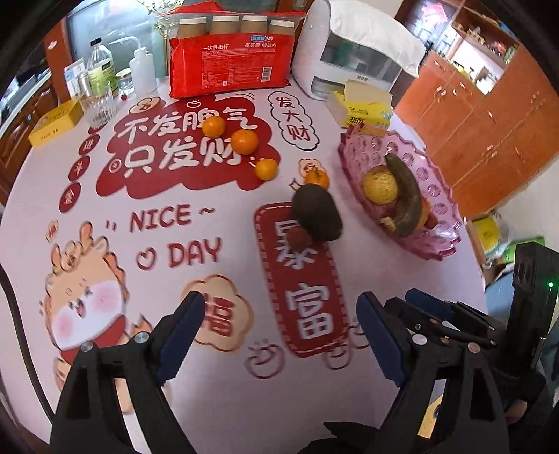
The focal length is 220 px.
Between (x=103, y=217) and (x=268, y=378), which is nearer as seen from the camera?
(x=268, y=378)

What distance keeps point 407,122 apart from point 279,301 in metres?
2.28

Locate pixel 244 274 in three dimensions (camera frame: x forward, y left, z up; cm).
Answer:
(25.9, 4.1, -4.6)

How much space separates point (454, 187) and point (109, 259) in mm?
2105

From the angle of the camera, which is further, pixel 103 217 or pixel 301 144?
pixel 301 144

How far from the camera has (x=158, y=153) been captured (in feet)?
1.01

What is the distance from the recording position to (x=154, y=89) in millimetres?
382

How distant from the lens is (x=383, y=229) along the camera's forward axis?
0.24 m

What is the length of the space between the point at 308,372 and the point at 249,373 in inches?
2.84

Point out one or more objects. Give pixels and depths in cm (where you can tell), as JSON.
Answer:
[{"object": "pink plastic fruit plate", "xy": [441, 206], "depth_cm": 33.7}, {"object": "yellow fruit", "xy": [380, 185], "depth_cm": 30.0}, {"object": "dark avocado", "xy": [316, 216], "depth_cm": 26.2}, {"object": "dark overripe banana", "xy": [405, 195], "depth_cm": 27.1}, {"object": "yellow tissue box", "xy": [363, 108], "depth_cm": 39.8}, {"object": "white appliance", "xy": [356, 52]}]

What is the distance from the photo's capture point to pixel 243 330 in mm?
231

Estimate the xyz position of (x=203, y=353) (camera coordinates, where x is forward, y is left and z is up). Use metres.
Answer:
(0.210, 0.086, -0.133)

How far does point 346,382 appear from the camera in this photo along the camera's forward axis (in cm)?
22.4

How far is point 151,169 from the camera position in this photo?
291mm

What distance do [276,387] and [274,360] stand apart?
0.113 ft

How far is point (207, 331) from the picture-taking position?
222 millimetres

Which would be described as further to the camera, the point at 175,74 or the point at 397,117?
the point at 397,117

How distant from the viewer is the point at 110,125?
31.6 cm
